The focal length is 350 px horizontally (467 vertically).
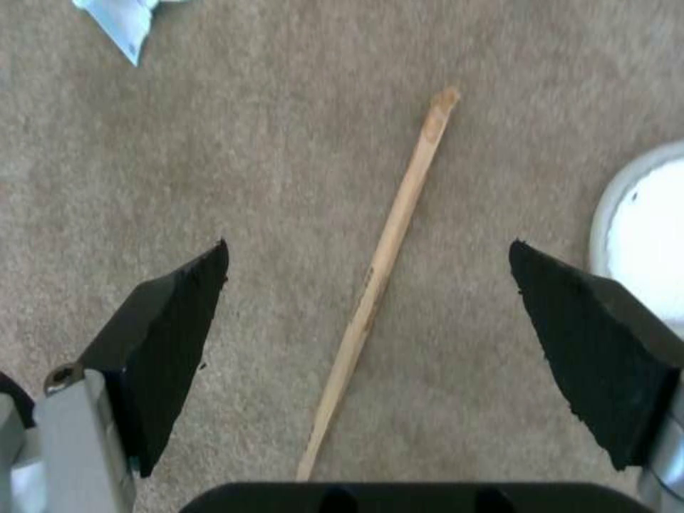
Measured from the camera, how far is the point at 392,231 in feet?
0.724

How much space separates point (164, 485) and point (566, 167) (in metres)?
0.365

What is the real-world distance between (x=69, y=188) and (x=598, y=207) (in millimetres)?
413

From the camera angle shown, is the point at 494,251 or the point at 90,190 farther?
the point at 90,190

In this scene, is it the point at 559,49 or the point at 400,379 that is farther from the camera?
the point at 400,379

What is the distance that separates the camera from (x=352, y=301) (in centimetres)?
24.4

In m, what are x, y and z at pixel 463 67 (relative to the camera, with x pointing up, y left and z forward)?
(0.085, -0.073, 0.209)

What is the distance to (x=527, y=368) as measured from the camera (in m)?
0.215

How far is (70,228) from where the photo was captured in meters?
0.317

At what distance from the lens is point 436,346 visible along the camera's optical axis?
230 millimetres

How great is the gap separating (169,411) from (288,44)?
0.206 metres

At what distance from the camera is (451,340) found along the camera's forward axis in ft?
0.745

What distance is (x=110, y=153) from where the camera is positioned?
0.972ft

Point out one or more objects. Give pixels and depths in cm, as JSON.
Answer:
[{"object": "wooden stick", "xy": [382, 270], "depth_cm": 22.4}]

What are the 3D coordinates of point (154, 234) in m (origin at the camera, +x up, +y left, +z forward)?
(0.013, 0.157, 0.289)

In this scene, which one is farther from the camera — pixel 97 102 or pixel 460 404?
pixel 97 102

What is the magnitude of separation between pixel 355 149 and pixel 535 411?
0.171 m

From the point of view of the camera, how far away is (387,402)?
0.796ft
